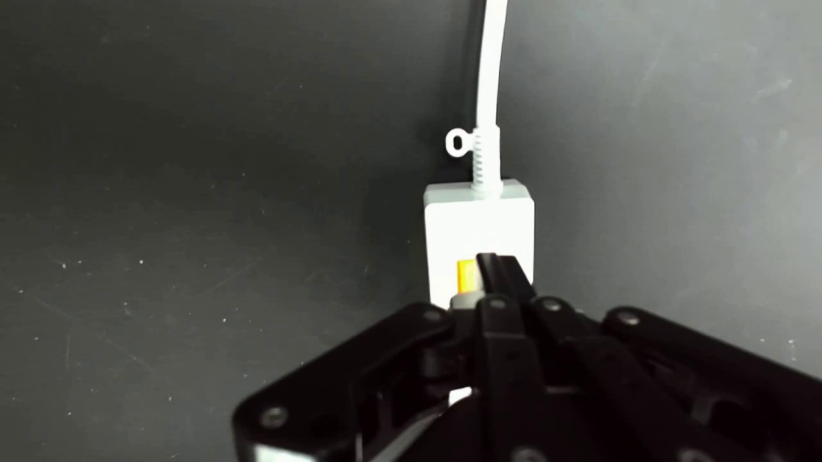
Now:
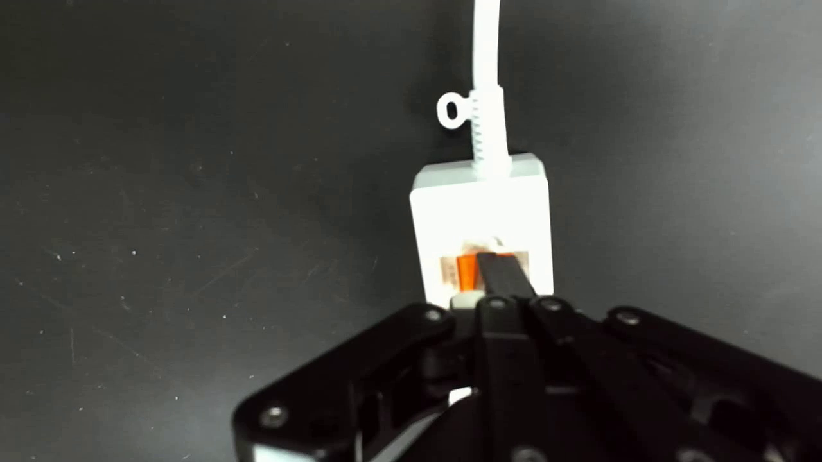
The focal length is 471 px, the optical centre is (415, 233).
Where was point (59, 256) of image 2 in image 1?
[64, 265]
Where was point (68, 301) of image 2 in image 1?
[68, 307]
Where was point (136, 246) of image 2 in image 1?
[143, 255]
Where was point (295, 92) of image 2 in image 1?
[306, 121]
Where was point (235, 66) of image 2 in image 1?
[252, 97]
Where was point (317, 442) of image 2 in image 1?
on the gripper
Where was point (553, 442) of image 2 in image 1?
on the gripper
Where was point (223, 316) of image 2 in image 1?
[223, 319]
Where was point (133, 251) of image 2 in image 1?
[141, 261]
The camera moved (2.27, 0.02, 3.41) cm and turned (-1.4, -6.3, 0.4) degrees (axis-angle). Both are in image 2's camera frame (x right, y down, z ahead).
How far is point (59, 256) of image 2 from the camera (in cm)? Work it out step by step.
In image 1: (64, 265)
Lens distortion: small
With the camera's turn undone = (64, 265) rotated by (1.4, 6.3, -0.4) degrees = (139, 254)
Shift in x = 139 − 59 = 80 px
Pixels from centre = 139 − 415 = -276 px
Depth = (focal length × move right − pixels from centre × move ahead) / shift = (471 × 2.27 − (-276) × 3.41) / 80 = (1069.17 − (-941.16)) / 80 = 2010.33 / 80 = 25.1 cm
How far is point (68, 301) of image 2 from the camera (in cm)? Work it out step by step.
In image 1: (68, 307)
Lens distortion: small
With the camera's turn undone = (68, 307) rotated by (1.4, 6.3, -0.4) degrees = (144, 293)
Shift in x = 144 − 68 = 76 px
Pixels from centre = 144 − 415 = -271 px
Depth = (focal length × move right − pixels from centre × move ahead) / shift = (471 × 2.27 − (-271) × 3.41) / 76 = (1069.17 − (-924.11)) / 76 = 1993.28 / 76 = 26.2 cm
